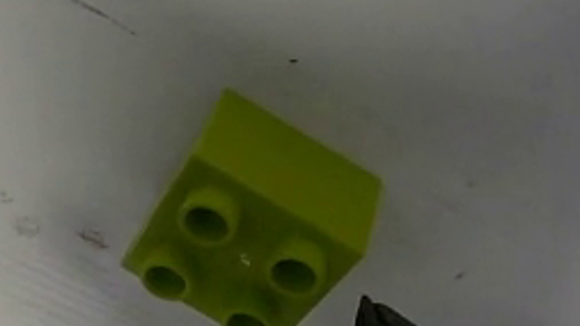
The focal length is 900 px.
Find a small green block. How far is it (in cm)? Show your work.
Position in the image: (262, 219)
Edge pixels: (207, 316), (313, 141)
Size in the image = sqrt((313 - 207)^2 + (316 - 141)^2) = 205 px
Real size: about 3.5 cm
Distance from the camera = focal length * real size / size in the image = 900 * 3.5 / 205 = 15.4 cm
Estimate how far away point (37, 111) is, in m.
0.167
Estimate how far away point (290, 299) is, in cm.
14.9
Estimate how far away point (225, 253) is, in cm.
14.8
